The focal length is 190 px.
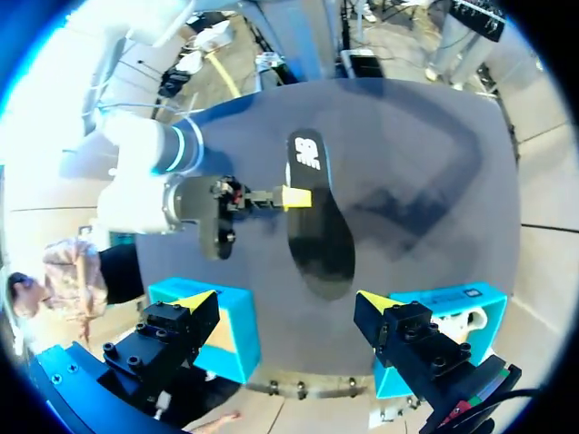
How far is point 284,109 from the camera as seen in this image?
0.519m

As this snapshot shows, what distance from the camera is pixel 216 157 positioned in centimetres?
58.4

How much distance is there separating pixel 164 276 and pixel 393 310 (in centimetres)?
87.8

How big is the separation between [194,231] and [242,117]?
0.422 meters

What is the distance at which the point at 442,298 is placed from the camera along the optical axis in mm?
347

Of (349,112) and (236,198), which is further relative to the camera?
(349,112)

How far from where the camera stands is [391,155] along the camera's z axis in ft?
1.454

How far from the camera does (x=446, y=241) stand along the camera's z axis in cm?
40.0

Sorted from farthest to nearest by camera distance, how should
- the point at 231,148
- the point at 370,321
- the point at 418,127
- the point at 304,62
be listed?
the point at 304,62 → the point at 231,148 → the point at 418,127 → the point at 370,321

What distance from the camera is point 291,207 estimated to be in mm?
261

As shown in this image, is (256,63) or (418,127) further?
(256,63)

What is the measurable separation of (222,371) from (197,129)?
2.865ft

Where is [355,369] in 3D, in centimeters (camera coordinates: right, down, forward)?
(22.7, 51.6, 46.8)

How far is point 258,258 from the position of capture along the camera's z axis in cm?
55.0

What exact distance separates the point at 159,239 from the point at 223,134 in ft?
1.655

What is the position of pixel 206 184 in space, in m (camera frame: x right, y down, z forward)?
(-0.108, -0.043, 0.233)

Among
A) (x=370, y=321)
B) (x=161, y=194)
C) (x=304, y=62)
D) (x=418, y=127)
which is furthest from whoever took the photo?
(x=304, y=62)

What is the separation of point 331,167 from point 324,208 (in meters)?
0.266

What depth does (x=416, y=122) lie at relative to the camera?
0.415 m

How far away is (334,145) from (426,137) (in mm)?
282

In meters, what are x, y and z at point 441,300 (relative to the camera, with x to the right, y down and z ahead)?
(0.384, 0.208, 0.336)

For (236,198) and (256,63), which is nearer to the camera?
(236,198)

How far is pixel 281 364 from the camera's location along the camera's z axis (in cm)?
54.0
